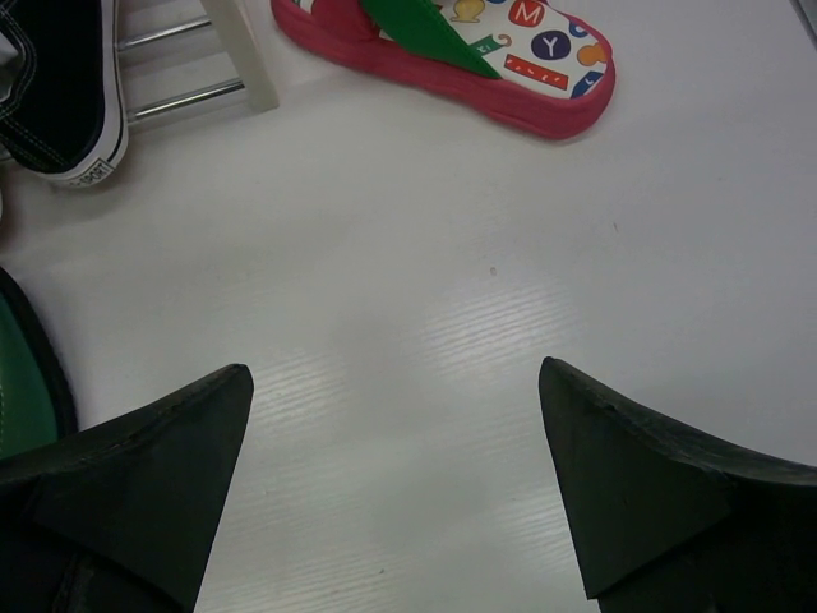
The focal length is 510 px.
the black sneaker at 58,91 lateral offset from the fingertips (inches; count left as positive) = 7.7
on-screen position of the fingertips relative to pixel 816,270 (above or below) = below
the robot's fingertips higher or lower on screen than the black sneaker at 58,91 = lower
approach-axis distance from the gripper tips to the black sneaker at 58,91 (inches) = 7.8
